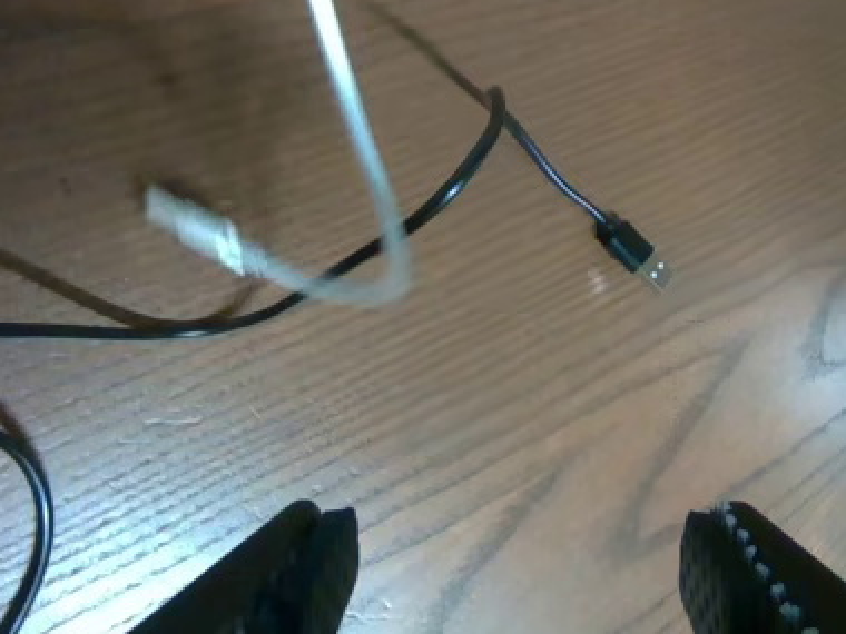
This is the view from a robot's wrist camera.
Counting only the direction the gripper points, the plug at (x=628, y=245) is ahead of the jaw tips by 188 millimetres.
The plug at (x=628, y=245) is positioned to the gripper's right.
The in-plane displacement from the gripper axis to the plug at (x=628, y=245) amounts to 41 millimetres right and 36 millimetres down.
